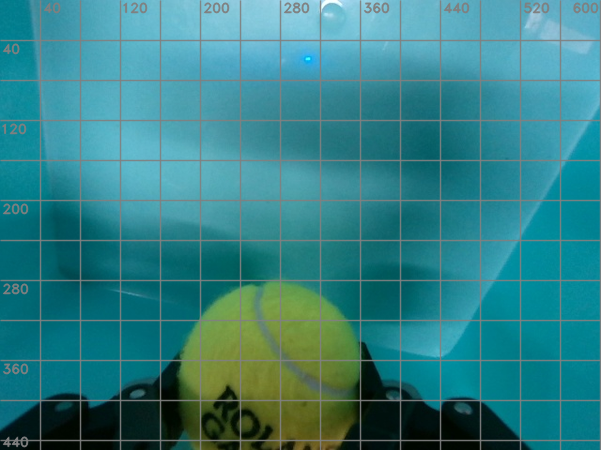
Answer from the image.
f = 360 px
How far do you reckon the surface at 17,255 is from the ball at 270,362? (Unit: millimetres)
132
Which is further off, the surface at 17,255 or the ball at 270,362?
surface at 17,255
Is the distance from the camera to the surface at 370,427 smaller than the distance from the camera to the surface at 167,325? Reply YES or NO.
YES.
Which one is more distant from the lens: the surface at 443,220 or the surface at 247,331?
surface at 443,220
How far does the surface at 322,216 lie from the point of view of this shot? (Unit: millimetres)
172
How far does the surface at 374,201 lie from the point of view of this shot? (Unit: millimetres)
168
